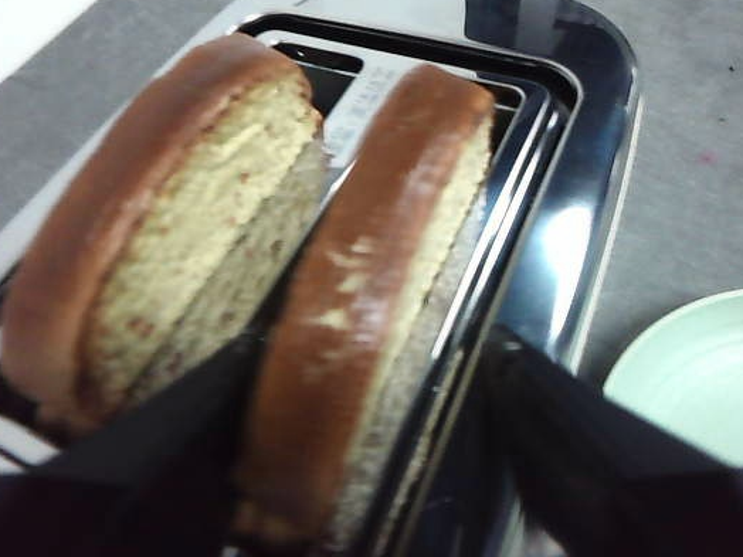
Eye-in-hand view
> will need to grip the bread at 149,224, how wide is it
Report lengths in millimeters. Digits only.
44
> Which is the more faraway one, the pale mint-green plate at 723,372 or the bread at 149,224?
pale mint-green plate
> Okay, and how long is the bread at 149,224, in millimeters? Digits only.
99
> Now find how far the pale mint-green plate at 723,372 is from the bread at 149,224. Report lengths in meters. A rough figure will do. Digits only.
0.28
